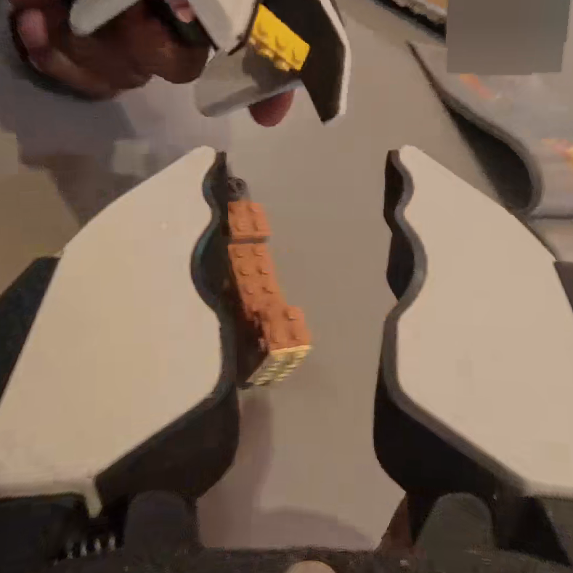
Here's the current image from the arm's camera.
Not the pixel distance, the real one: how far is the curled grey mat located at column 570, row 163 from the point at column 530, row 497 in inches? 13.0
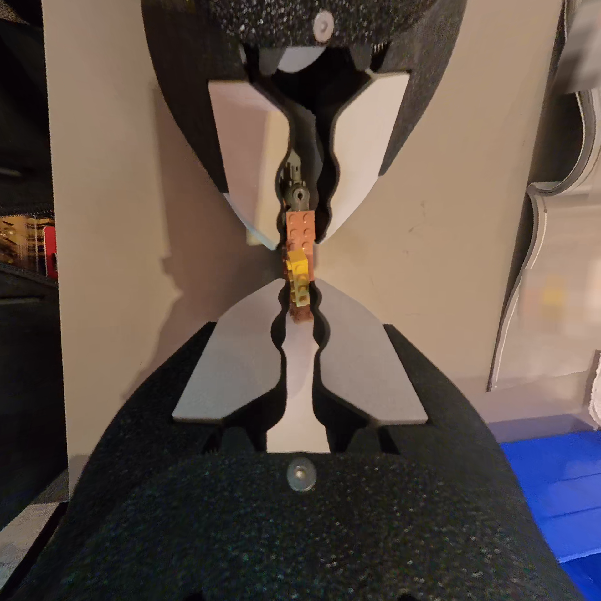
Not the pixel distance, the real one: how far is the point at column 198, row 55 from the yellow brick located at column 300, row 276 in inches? 3.4
